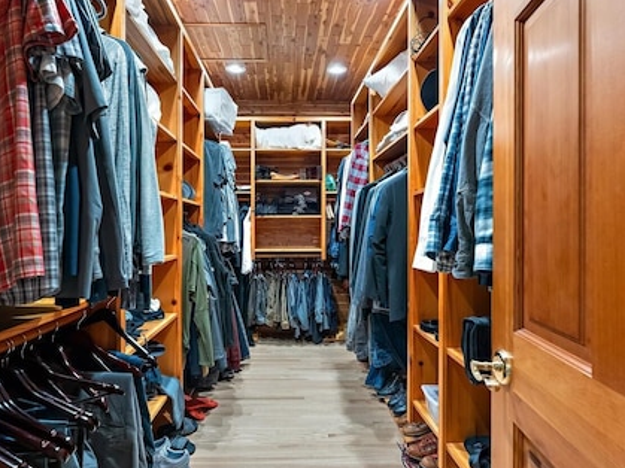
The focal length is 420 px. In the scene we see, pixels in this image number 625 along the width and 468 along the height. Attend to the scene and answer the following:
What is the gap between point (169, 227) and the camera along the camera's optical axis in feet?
7.66

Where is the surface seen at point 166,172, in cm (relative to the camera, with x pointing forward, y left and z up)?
(231, 83, 35)

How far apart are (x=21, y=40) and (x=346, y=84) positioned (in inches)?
142

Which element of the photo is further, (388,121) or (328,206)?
(328,206)

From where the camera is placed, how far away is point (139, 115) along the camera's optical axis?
1.33m

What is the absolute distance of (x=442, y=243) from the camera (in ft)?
4.55

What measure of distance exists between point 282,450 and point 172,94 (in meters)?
2.05

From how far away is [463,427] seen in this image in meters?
1.82

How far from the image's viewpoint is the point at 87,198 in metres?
0.90

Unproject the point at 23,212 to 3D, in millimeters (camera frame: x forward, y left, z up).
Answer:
(770, 552, 42)

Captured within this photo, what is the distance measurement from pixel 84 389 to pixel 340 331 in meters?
3.53

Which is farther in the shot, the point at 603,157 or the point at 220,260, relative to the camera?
the point at 220,260

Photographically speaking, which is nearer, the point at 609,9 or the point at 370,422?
the point at 609,9

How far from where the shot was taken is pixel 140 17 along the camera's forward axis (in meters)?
1.76

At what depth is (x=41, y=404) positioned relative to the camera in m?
1.03

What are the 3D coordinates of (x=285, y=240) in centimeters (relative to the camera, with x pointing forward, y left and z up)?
(466, 31, -7)

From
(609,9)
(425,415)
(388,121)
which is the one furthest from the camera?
(388,121)

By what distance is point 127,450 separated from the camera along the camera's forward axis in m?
1.26

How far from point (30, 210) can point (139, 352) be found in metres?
0.88

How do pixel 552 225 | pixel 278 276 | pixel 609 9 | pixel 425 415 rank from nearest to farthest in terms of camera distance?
pixel 609 9 < pixel 552 225 < pixel 425 415 < pixel 278 276

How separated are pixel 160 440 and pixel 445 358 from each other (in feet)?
4.72

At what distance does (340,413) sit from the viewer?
8.88ft

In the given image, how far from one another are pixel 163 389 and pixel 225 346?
2.88 ft
